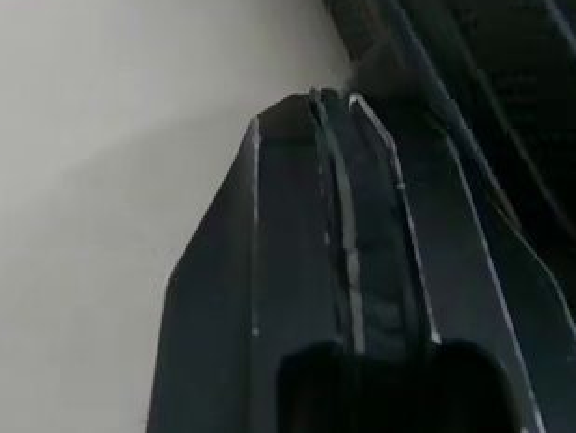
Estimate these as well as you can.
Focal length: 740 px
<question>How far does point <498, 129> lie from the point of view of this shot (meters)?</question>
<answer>0.074</answer>
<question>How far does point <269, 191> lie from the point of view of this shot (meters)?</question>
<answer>0.065</answer>
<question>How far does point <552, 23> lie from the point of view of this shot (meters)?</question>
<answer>0.065</answer>
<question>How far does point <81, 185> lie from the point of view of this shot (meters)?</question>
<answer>0.101</answer>
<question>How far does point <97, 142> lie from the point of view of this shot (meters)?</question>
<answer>0.104</answer>
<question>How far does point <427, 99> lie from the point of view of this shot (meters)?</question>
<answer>0.080</answer>
